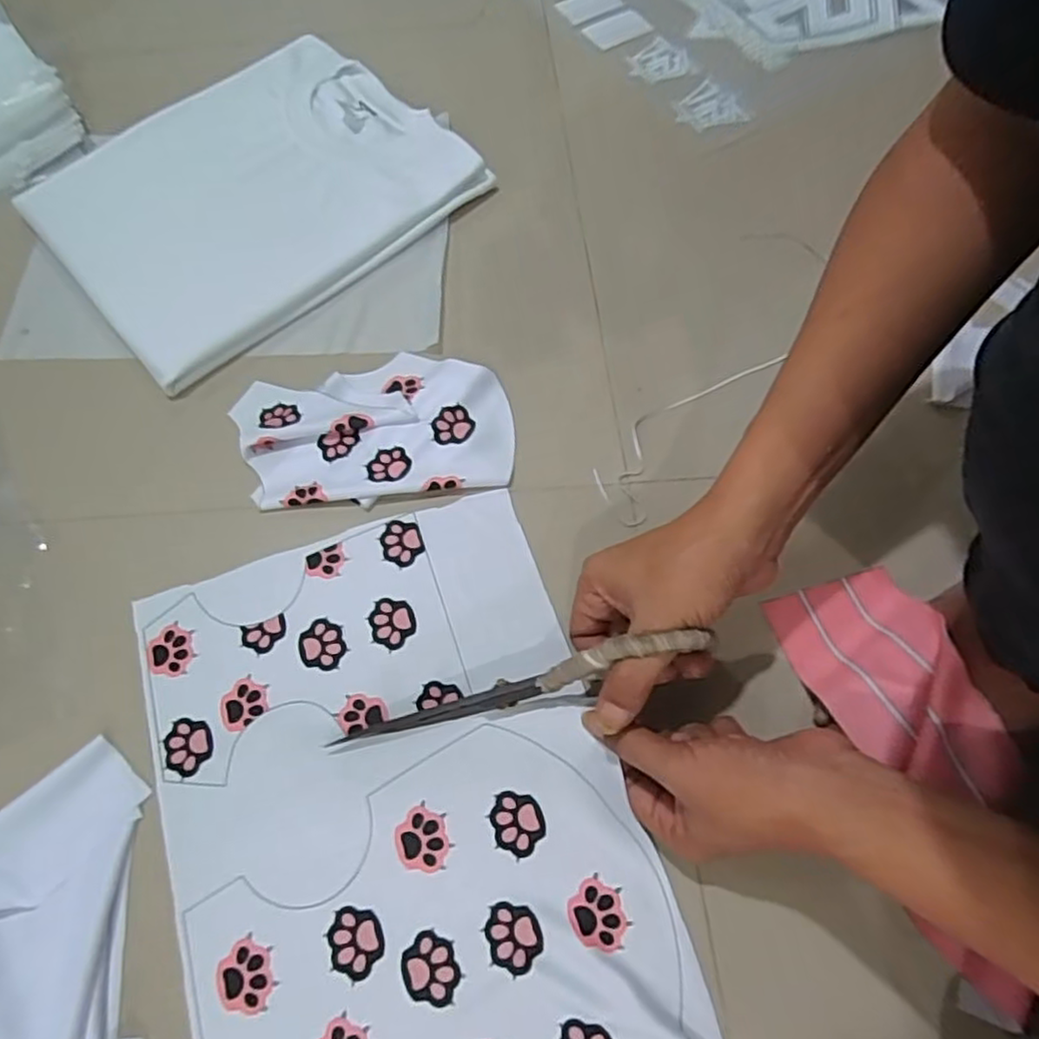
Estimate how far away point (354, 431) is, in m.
0.560
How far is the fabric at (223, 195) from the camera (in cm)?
68.1
